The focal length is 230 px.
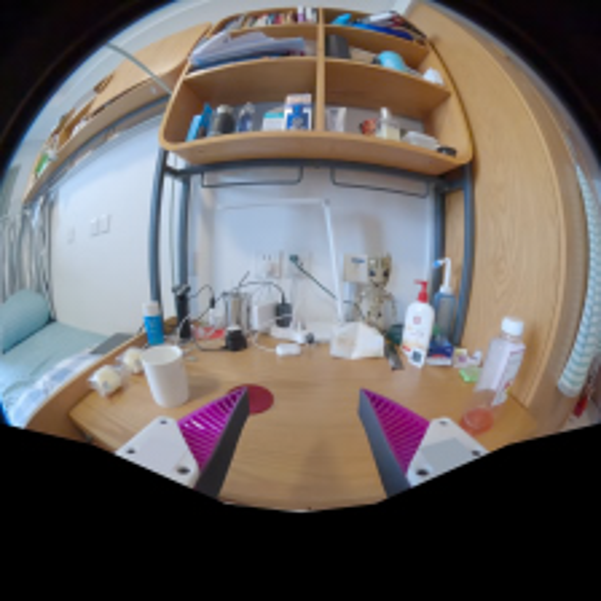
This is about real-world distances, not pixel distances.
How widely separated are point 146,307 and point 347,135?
599mm

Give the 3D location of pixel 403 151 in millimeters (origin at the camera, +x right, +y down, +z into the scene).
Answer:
(236, -342, 422)

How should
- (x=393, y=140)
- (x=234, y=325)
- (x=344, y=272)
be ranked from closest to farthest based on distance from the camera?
(x=393, y=140), (x=234, y=325), (x=344, y=272)

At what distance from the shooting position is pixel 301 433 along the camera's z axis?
303mm

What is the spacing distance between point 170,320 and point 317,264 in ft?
1.614

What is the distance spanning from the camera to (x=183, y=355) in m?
0.514

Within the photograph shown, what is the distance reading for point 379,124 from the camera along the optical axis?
1.335 ft

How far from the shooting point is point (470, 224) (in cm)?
47.9

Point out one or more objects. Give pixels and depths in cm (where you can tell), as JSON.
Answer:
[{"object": "clear bottle", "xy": [503, 358]}, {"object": "white cup", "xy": [165, 374], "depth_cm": 30.7}, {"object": "red cap", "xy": [422, 293], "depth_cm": 51.1}, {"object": "shelves", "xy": [296, 148], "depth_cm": 48.5}]

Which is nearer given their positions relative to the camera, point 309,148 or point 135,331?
point 309,148

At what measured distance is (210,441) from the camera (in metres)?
0.088

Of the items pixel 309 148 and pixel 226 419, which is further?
pixel 309 148

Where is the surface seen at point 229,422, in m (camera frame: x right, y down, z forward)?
(-0.038, 0.065, 0.108)

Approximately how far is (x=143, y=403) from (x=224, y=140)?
559mm

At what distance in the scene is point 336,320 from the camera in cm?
75.8

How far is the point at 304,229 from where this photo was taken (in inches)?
27.75

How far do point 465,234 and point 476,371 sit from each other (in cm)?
35.5

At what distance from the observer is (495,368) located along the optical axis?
0.233m
